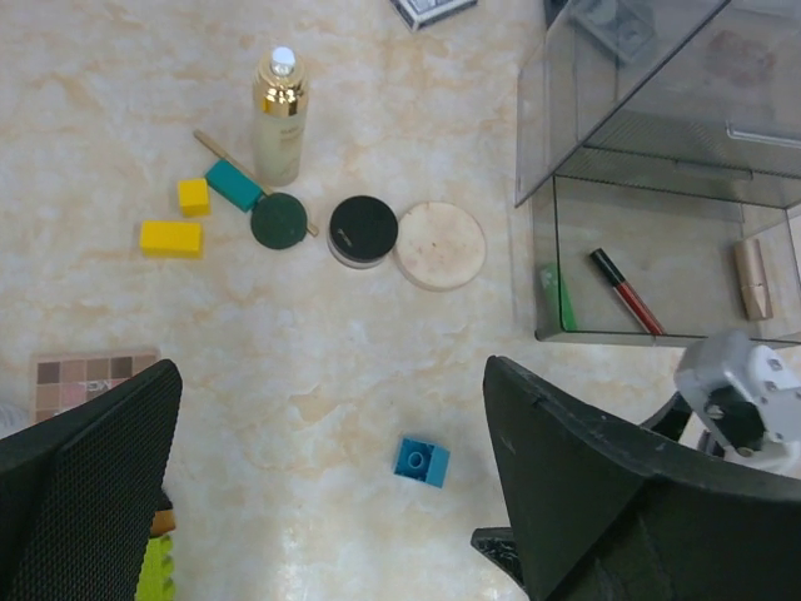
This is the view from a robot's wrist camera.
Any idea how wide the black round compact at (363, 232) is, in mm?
68 millimeters
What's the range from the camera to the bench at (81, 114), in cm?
51.1 centimeters
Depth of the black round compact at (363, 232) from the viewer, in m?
0.482 meters
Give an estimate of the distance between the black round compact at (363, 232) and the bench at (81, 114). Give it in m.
0.292 meters
